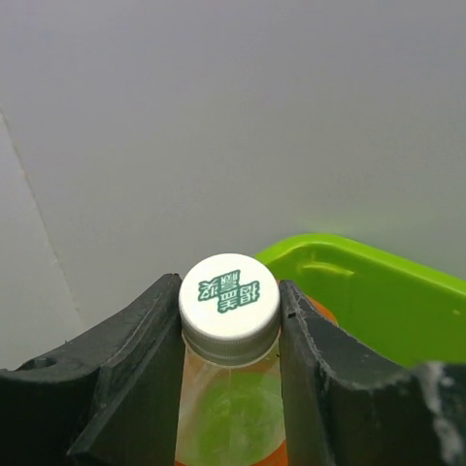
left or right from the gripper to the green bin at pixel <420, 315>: right
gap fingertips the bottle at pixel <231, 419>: 4 cm
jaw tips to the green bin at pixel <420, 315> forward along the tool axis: 8 cm
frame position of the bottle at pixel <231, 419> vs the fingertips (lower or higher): lower
